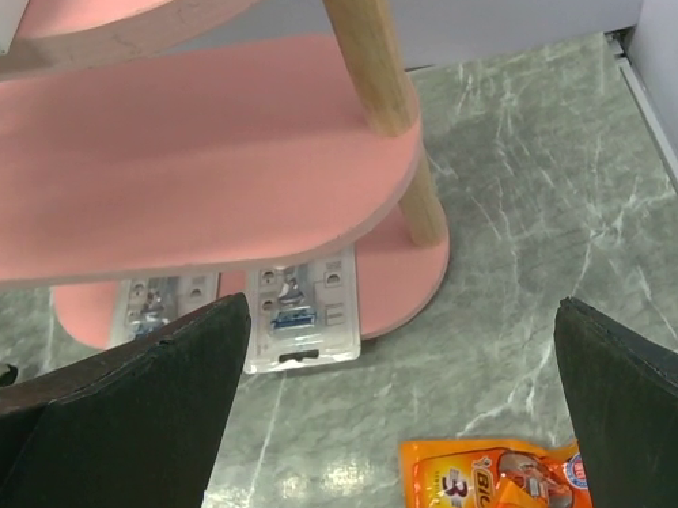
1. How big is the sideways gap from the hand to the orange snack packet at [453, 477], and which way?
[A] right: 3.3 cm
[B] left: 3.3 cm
A
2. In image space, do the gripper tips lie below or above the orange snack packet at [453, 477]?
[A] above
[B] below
A
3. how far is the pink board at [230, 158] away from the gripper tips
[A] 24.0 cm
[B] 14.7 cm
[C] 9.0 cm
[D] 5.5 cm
A
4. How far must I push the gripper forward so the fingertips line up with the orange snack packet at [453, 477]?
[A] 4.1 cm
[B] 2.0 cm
A
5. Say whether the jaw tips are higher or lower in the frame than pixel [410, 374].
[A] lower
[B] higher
B
